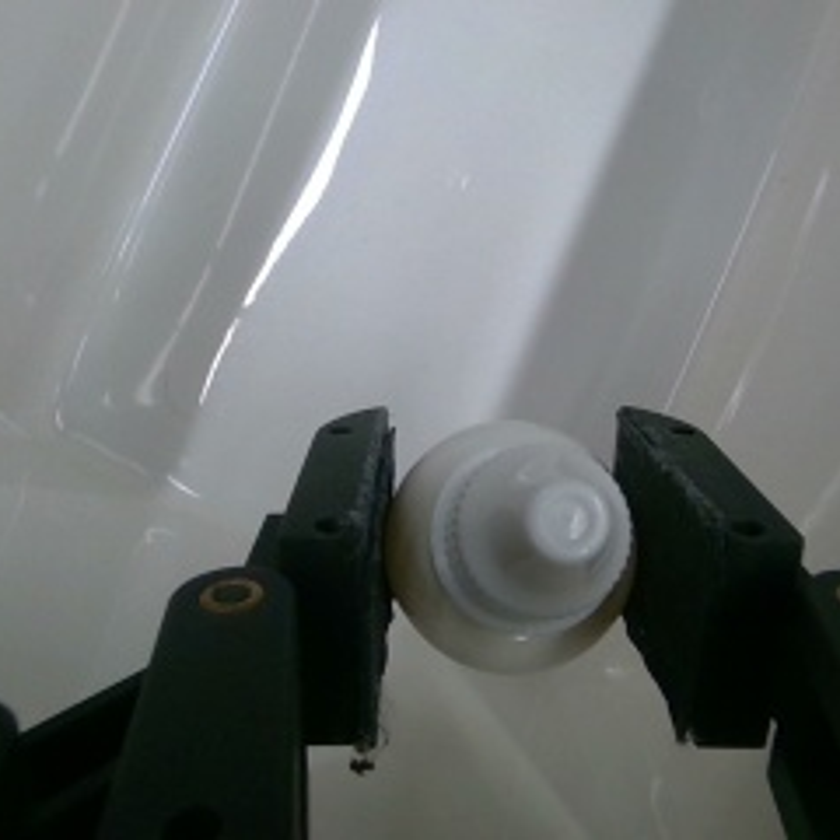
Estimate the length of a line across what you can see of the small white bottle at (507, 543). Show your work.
Actual span: about 2.9 cm
Edge pixels: (507, 421), (507, 670)
Apparent span = 670 - 421 = 249 px
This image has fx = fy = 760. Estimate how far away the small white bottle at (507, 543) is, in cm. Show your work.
Depth = focal length * actual span / apparent span = 760 * 2.9 / 249 = 8.9 cm
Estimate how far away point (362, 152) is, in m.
0.21
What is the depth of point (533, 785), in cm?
19.8
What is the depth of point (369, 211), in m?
0.20
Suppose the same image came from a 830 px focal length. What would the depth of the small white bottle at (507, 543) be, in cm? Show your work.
Depth = focal length * actual span / apparent span = 830 * 2.9 / 249 = 9.7 cm
